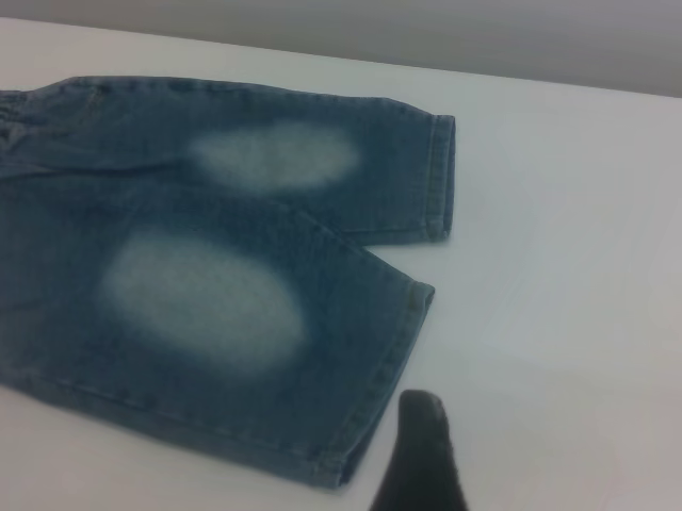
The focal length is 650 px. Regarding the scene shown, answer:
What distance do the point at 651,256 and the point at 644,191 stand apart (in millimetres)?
82

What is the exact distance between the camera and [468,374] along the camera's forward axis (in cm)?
49.7

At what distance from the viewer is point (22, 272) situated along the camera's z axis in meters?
0.538

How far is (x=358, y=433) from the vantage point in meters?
0.451

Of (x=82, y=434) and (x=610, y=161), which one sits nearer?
(x=82, y=434)

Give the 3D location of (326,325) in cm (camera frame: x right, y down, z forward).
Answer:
(-0.7, 5.0, 50.6)

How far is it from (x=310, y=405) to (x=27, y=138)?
411 millimetres

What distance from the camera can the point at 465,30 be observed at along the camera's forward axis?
78.5 cm

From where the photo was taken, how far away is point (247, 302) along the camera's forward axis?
515 millimetres

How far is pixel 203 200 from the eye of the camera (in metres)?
0.585

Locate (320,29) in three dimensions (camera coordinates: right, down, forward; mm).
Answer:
(-20, -294, 823)

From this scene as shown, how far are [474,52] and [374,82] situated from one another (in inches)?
6.02

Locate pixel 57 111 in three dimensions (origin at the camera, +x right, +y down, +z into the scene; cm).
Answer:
(-28.9, -15.7, 67.8)

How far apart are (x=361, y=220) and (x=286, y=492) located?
25.4 centimetres

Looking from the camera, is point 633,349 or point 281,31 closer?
point 633,349

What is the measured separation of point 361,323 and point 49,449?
239 mm

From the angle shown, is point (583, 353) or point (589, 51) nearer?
point (583, 353)

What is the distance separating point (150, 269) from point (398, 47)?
1.497 feet

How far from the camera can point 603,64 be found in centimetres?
77.7

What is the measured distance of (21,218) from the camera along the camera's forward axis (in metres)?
0.578

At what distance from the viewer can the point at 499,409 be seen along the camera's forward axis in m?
0.478
